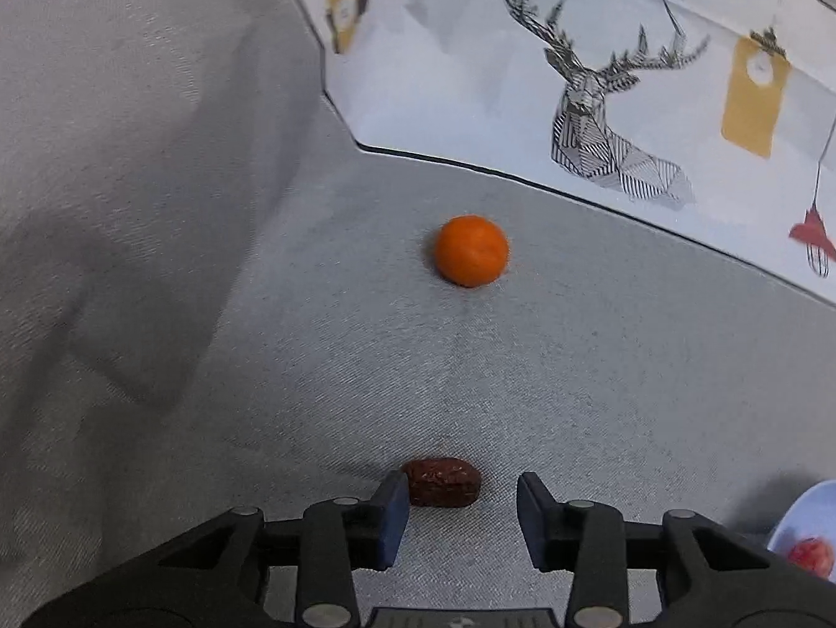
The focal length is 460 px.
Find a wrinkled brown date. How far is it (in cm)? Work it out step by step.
Location: (439, 480)
Edges: (441, 457), (441, 506)
Size in the image = 506 − 457 = 49 px
True size ≈ 1.9 cm
Distance = focal length × true size / size in the image = 460 × 1.9 / 49 = 17.8 cm
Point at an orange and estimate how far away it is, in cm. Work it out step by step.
Location: (473, 247)
Edges: (434, 251), (508, 251)
Size in the image = 508 − 434 = 74 px
True size ≈ 3.7 cm
Distance = focal length × true size / size in the image = 460 × 3.7 / 74 = 23.0 cm
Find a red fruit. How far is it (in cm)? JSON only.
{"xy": [812, 553], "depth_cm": 18.1}
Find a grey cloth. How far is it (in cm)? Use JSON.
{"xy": [218, 315], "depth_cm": 19.6}
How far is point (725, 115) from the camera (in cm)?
31.1
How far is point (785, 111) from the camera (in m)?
0.301
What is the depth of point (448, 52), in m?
0.308
